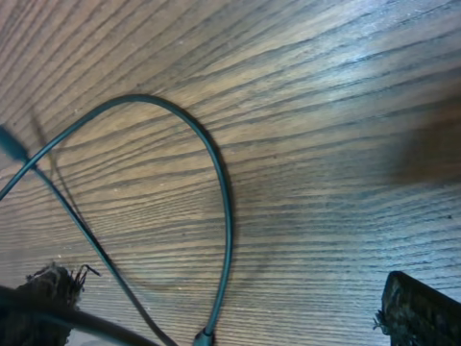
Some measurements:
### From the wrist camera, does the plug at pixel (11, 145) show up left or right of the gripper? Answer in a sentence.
To bring the tool in line with the plug at pixel (11, 145), nudge it left.

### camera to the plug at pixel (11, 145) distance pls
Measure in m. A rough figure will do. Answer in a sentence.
By my estimate, the plug at pixel (11, 145) is 0.25 m from the camera.

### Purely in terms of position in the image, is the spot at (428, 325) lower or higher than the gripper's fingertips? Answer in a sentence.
In the image, the spot at (428, 325) appears lower than the gripper's fingertips.

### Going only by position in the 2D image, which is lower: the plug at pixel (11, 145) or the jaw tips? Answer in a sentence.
The jaw tips are lower in the 2D image.

